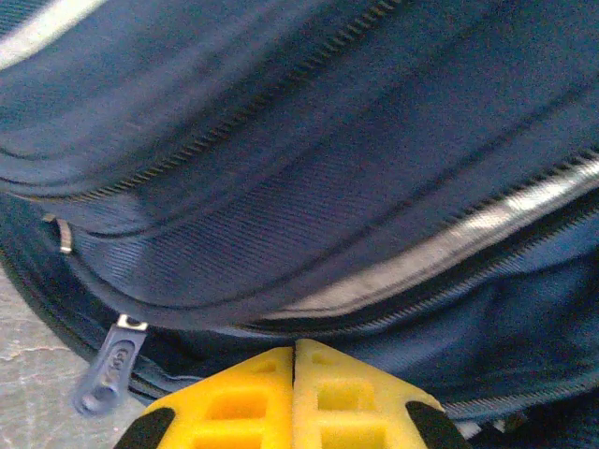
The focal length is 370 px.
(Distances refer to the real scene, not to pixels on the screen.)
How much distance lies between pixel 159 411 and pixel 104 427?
0.128m

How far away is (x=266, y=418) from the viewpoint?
6.0 cm

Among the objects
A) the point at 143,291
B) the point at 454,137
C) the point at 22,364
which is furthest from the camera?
the point at 22,364

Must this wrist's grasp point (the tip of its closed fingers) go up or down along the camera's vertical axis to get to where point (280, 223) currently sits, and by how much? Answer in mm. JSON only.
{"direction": "up", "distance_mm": 35}

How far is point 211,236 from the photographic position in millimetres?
83

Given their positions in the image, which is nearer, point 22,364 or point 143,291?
point 143,291

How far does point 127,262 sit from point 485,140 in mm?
84

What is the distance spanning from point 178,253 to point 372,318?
0.049m

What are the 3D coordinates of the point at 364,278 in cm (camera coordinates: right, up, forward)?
(1.6, -1.2, 8.4)

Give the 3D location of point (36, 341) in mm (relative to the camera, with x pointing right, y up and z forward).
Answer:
(-117, -53, 165)

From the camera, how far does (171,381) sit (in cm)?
10.8

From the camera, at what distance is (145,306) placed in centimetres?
9.3

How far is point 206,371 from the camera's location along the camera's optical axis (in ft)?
0.354

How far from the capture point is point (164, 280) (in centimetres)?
9.0

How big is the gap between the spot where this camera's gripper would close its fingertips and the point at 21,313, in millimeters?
146

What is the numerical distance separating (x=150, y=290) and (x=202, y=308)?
0.046 feet

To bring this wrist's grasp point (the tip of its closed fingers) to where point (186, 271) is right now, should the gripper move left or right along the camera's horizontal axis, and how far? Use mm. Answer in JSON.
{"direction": "left", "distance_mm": 27}

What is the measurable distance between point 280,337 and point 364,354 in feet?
0.076

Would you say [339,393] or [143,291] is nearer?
[339,393]

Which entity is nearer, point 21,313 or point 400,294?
point 400,294

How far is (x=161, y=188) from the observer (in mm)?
80

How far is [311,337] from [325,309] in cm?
1.1

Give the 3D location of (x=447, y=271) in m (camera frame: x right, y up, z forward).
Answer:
(0.034, -0.010, 0.081)

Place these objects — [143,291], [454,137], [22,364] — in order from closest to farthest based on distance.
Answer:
[454,137] → [143,291] → [22,364]

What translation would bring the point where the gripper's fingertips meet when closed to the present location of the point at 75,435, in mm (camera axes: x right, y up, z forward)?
(-96, -56, 64)

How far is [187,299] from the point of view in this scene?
90mm

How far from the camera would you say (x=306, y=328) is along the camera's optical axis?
0.308 feet
